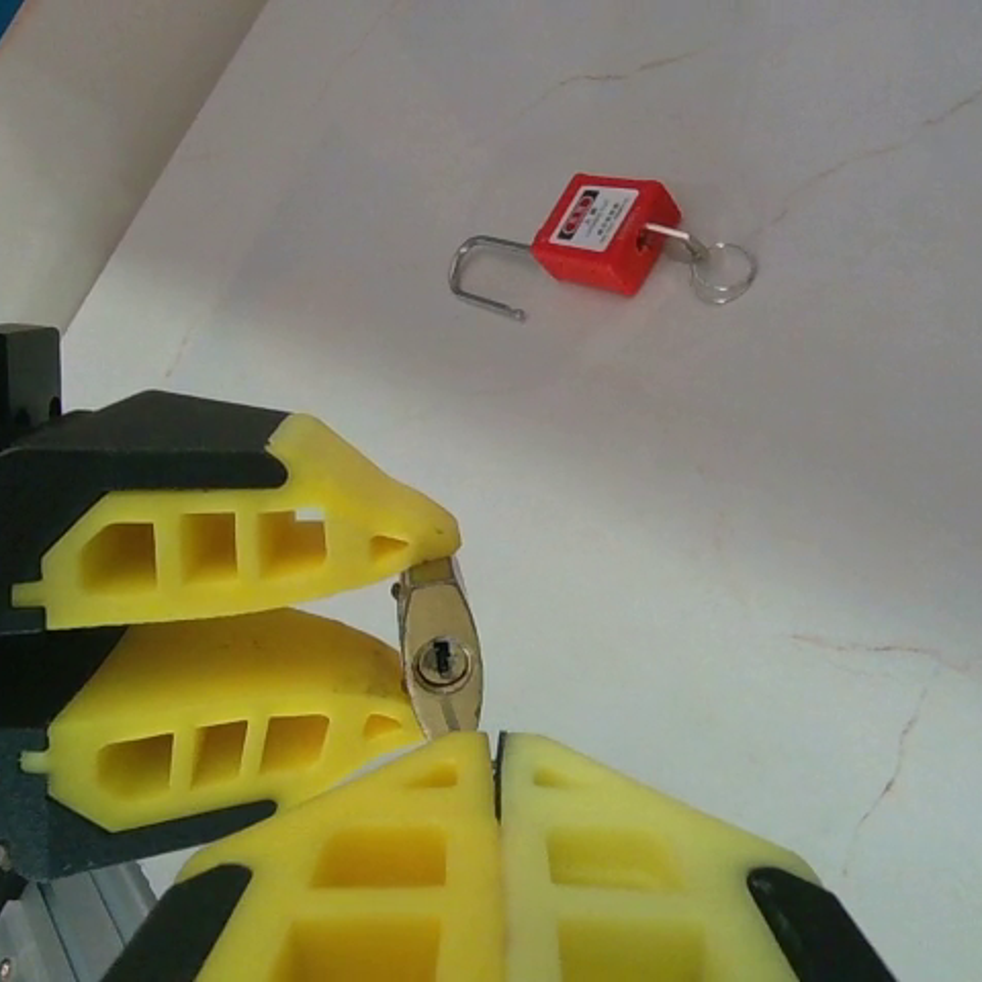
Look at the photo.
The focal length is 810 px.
The forward distance from the fingertips along the tool axis to the red padlock at (604, 234) is 24.1 centimeters.
To line the gripper up with the red padlock at (604, 234) in its own frame, it must move 2.3 centimeters up.
Lining my fingers up with the red padlock at (604, 234) takes a sideways move of 3.9 centimeters to the right.
